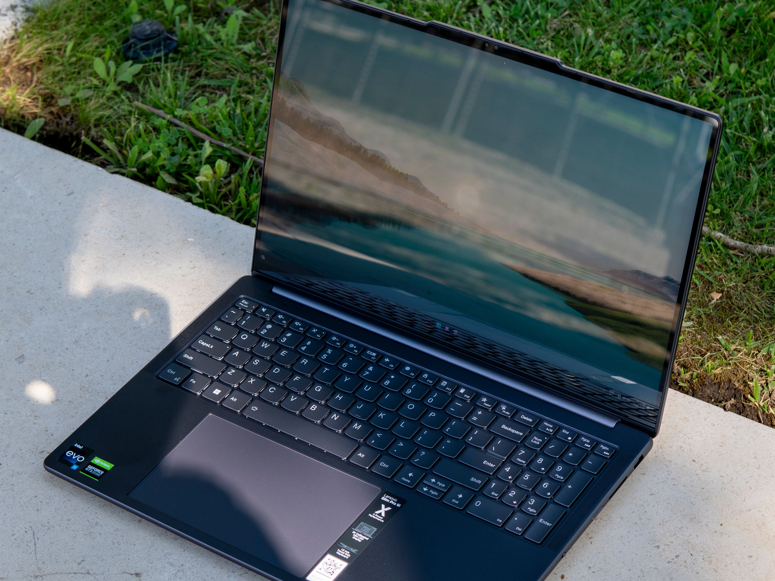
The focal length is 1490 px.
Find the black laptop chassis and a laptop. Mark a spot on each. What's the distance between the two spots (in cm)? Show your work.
Black laptop chassis: pixel (412, 551), depth ≈ 104.8 cm
Laptop: pixel (424, 326), depth ≈ 115.4 cm
Difference across the image ≈ 15.8 cm
Depth difference = 115.4 - 104.8 = 10.6 cm
Distance = √(difference across the image² + depth difference²) = √(15.8² + 10.6²) = 19.0 cm
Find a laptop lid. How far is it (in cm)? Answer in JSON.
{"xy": [482, 201], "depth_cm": 109.3}
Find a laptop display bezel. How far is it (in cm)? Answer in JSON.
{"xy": [547, 68], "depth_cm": 104.4}
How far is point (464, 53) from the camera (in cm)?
106.7
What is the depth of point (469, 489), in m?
1.08
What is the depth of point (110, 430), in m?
1.12
